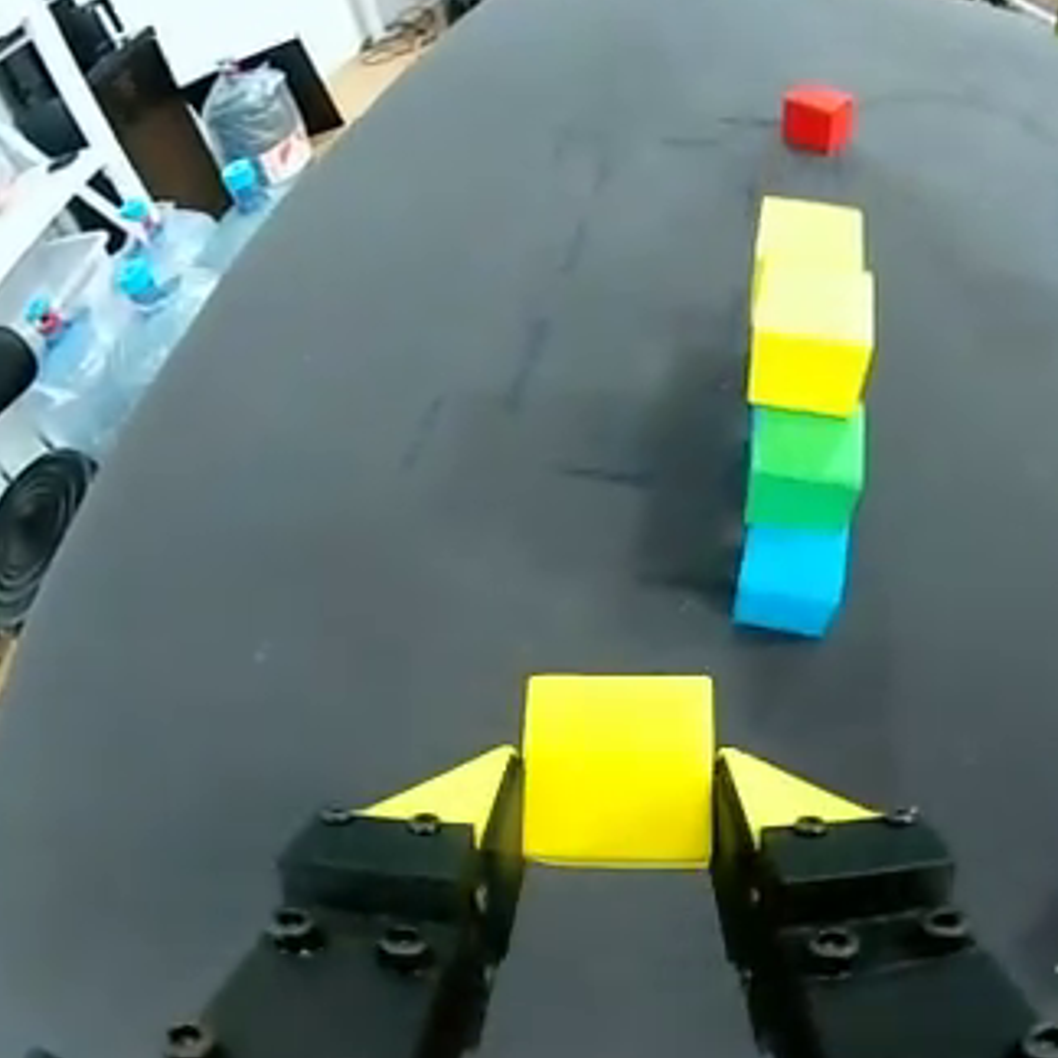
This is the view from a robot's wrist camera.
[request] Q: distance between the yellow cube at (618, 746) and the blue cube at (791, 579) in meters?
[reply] about 0.102 m
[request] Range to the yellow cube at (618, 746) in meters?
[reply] about 0.107 m
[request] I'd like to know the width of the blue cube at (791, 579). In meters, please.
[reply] about 0.030 m
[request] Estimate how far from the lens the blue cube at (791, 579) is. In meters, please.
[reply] about 0.194 m
